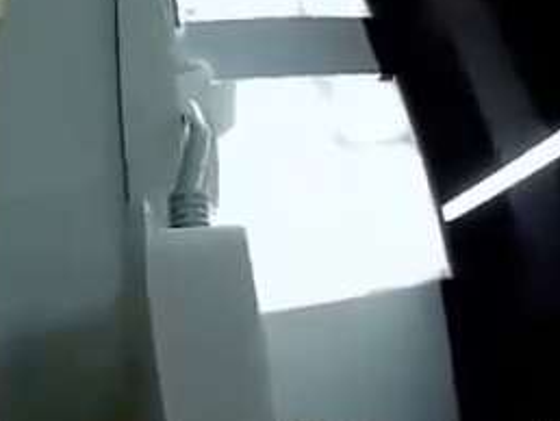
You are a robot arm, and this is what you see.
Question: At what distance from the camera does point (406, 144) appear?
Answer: Approx. 3.33 m.

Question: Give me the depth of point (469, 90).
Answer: Approx. 2.81 m.

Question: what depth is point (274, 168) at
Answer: Approx. 3.07 m.

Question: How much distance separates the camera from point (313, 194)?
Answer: Approx. 3.06 m.

